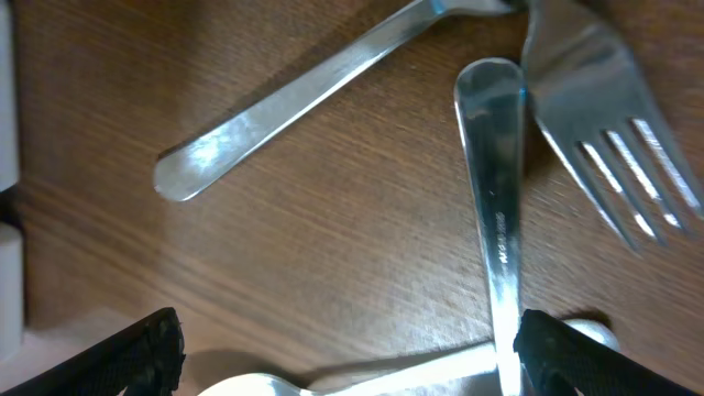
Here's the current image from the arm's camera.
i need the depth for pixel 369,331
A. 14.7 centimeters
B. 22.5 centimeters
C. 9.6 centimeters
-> A
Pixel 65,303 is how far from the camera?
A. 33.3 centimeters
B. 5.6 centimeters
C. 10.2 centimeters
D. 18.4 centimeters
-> D
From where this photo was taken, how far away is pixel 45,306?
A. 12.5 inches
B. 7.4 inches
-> B
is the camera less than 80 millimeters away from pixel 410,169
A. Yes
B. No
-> B
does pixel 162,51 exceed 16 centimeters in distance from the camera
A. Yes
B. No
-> B
